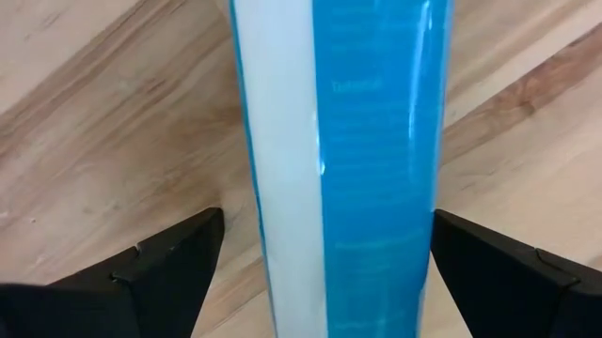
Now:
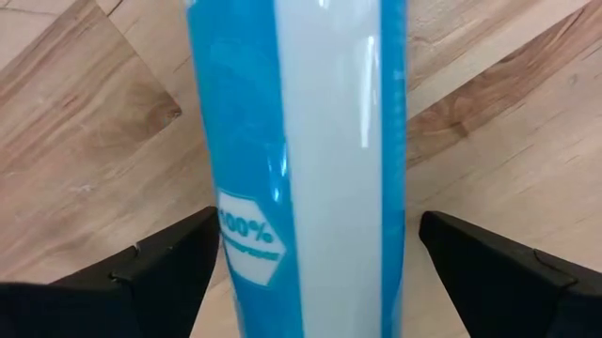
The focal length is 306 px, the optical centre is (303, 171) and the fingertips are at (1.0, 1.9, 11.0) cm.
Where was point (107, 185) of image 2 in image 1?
[193, 173]
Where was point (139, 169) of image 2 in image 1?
[230, 155]
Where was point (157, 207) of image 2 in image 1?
[245, 194]
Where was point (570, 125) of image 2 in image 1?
out of view
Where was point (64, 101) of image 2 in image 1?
[149, 86]
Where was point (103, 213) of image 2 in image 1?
[188, 202]
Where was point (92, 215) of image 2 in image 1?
[175, 204]
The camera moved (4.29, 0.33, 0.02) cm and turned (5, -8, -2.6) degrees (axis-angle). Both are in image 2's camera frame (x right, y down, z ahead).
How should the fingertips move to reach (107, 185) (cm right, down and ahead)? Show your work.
Match in image 1: (193, 173)
Lens distortion: small
Corrected for the turn = (193, 173) rotated by (-5, 8, 2.6) degrees = (238, 195)
Disparity in x = 238 - 107 = 131 px
Pixels from centre = 238 - 303 = -65 px
Depth = (focal length * move right - pixels from centre * move ahead) / disparity = (306 * 4.29 - (-65) * 0.02) / 131 = (1312.74 - (-1.3)) / 131 = 1314.04 / 131 = 10.0 cm
Right of the camera = (x - centre x) * depth / focal length = (107 - 303) * 10.0 / 306 = -6.4 cm
Down from the camera = (y - centre y) * depth / focal length = (185 - 171) * 10.0 / 306 = 0.5 cm
Offset = (right, down, depth) - fingertips = (-6.4, 0.5, 10.0) - (1.0, 1.9, 11.0) = (-7.4, -1.4, -1.0) cm
Would closing now pinch that exact spot? no
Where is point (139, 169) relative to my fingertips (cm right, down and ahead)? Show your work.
Match in image 1: (230, 155)
Lens distortion: small
Corrected for the turn = (230, 155) rotated by (-5, 8, 2.6) degrees = (274, 180)
Disparity in x = 274 - 139 = 135 px
Pixels from centre = 274 - 303 = -29 px
Depth = (focal length * move right - pixels from centre * move ahead) / disparity = (306 * 4.29 - (-29) * 0.02) / 135 = (1312.74 - (-0.58)) / 135 = 1313.32 / 135 = 9.7 cm
Right of the camera = (x - centre x) * depth / focal length = (139 - 303) * 9.7 / 306 = -5.2 cm
Down from the camera = (y - centre y) * depth / focal length = (169 - 171) * 9.7 / 306 = -0.1 cm
Offset = (right, down, depth) - fingertips = (-5.2, -0.1, 9.7) - (1.0, 1.9, 11.0) = (-6.2, -2.0, -1.3) cm
Would closing now pinch that exact spot? no
